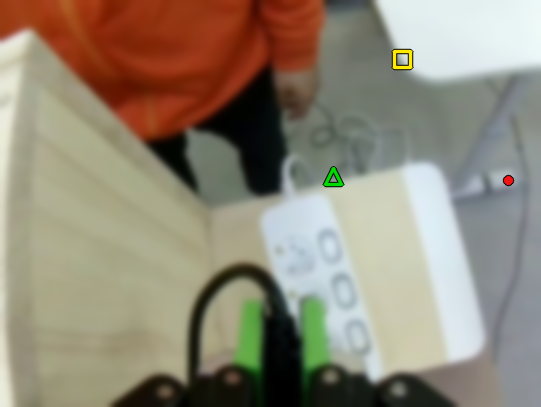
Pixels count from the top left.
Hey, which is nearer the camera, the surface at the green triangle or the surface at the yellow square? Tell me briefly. Going with the surface at the yellow square.
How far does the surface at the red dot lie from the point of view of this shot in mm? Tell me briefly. Roughly 1306 mm.
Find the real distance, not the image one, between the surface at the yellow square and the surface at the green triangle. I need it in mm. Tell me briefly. About 920 mm, straight-line.
